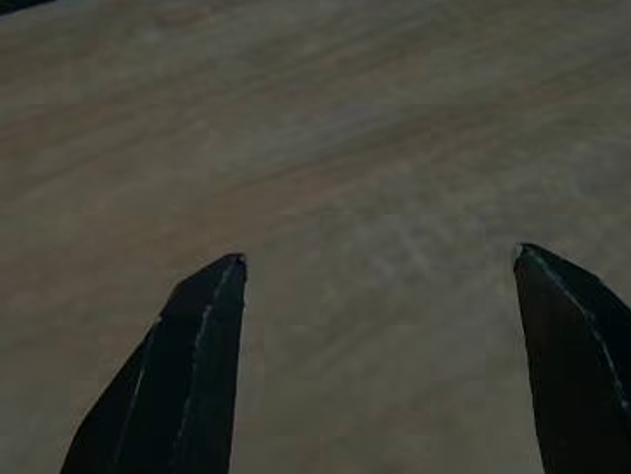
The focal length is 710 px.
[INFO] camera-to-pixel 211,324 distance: 90 mm
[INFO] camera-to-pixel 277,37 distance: 383 mm
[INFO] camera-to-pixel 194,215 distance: 293 mm
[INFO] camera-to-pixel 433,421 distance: 218 mm
